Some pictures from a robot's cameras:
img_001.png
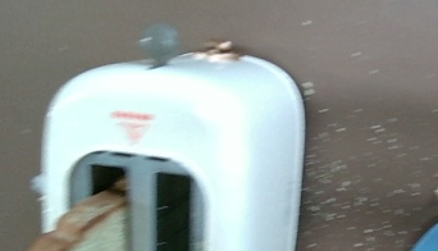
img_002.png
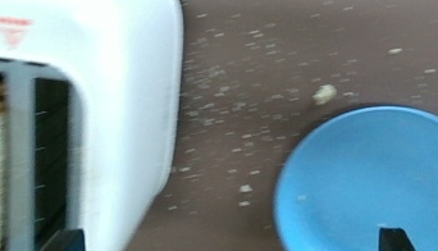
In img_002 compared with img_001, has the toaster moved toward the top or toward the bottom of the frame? Toward the top.
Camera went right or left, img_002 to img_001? Left.
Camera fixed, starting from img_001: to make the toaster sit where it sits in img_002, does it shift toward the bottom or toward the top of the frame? Toward the top.
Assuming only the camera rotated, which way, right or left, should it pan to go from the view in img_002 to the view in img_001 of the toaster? Left.
